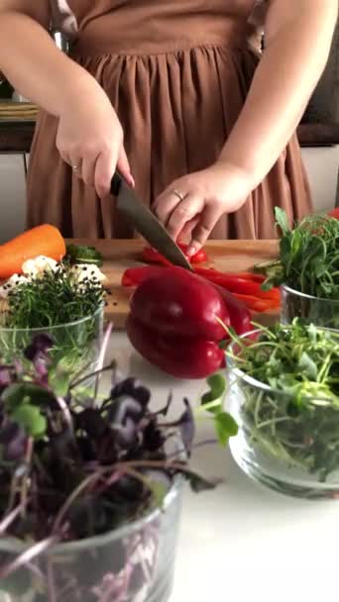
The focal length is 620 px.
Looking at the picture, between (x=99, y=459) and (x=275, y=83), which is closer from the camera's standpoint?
(x=99, y=459)

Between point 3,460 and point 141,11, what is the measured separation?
87cm

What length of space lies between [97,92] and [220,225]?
1.06 ft

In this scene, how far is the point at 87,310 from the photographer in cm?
58

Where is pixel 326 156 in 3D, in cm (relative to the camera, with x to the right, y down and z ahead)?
(44, -40, 174)

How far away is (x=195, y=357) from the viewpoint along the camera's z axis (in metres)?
0.60

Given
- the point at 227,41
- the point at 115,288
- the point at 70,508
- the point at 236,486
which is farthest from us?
the point at 227,41

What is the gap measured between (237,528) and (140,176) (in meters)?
0.71

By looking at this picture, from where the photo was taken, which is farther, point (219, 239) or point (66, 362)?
point (219, 239)

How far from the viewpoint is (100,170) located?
2.71 feet

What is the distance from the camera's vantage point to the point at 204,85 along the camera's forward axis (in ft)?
3.30

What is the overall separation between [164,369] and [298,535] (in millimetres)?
238

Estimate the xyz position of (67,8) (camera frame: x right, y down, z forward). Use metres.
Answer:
(-0.16, -0.48, 1.01)

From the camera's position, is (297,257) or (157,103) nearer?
(297,257)

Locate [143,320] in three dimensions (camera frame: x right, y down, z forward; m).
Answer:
(-0.03, 0.02, 0.63)

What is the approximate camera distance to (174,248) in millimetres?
767

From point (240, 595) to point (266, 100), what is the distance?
0.69m

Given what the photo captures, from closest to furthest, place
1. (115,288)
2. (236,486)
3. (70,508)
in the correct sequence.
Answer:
1. (70,508)
2. (236,486)
3. (115,288)

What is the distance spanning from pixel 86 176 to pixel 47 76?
0.55ft

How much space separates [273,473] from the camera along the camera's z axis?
1.44ft

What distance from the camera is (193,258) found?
905 mm

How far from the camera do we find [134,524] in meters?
0.28

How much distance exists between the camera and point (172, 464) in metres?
0.30
